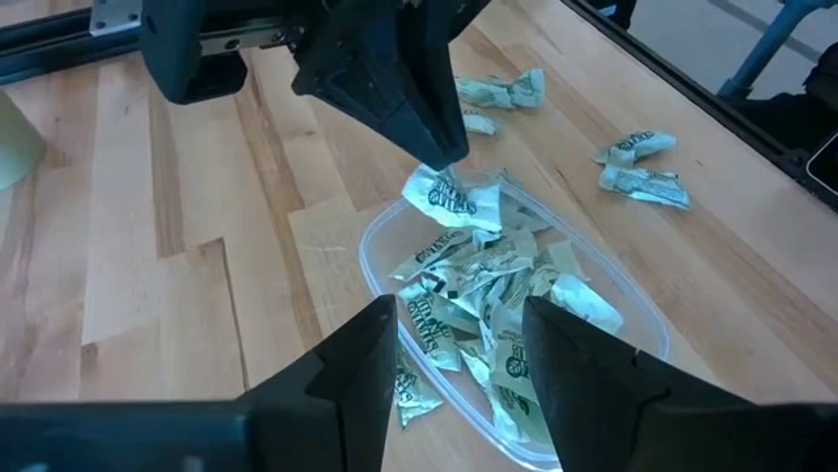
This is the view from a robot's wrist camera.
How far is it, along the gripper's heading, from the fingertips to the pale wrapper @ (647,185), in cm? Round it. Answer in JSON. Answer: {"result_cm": 17}
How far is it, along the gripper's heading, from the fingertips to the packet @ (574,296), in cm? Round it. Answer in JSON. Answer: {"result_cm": 7}
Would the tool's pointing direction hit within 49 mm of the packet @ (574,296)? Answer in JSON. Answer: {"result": false}
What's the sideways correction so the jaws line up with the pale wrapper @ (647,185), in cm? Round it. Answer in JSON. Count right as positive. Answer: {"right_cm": 13}
